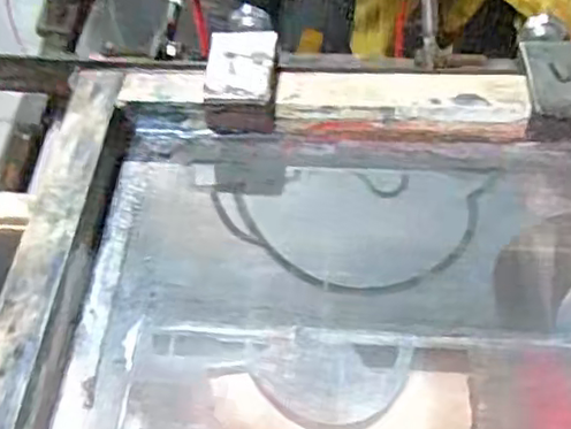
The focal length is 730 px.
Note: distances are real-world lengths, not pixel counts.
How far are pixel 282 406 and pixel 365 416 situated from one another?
0.050 m

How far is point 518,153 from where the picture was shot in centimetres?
55.0

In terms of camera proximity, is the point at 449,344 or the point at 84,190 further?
the point at 84,190

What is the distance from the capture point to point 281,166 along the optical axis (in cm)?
55.7

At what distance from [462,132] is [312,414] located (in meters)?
0.258

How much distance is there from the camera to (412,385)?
1.455 ft

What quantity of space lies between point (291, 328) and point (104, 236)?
15.6 centimetres

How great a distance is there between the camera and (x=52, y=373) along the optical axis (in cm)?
44.5

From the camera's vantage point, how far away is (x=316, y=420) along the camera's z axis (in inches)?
16.81

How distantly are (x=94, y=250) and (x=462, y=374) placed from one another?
10.39 inches

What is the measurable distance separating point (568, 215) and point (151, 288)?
0.968 feet

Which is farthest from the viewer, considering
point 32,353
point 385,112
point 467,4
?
point 467,4

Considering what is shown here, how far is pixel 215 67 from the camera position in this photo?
56.5 cm

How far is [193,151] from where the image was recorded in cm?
56.9

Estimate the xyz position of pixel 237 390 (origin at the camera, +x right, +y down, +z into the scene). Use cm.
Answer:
(-2.9, 10.8, 44.2)

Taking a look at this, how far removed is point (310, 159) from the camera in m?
0.561

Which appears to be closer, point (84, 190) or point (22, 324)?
point (22, 324)

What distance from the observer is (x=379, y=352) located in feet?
1.496

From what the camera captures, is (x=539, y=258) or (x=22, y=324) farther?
(x=539, y=258)

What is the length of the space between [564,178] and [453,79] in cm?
11.1

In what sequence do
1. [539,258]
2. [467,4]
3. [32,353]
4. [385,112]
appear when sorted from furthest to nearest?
[467,4], [385,112], [539,258], [32,353]

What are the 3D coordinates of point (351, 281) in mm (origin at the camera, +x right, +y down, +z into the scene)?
(45, 46, 497)

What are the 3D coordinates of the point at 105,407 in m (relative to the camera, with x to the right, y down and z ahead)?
(-0.111, 0.119, 0.438)
